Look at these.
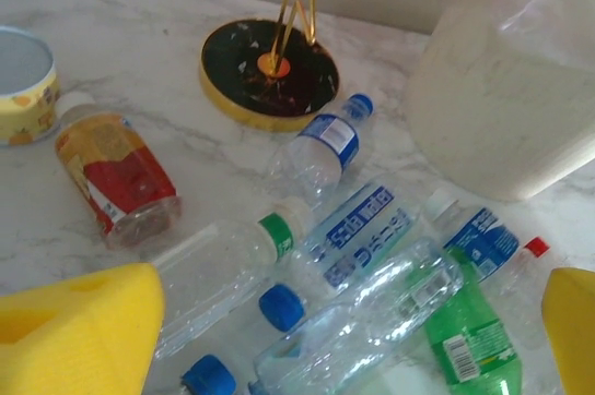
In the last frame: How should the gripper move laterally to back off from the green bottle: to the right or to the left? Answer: left
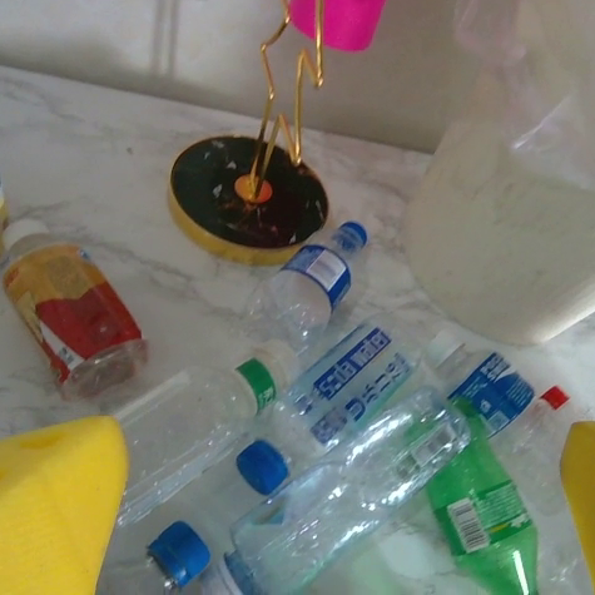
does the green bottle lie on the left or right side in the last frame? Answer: right
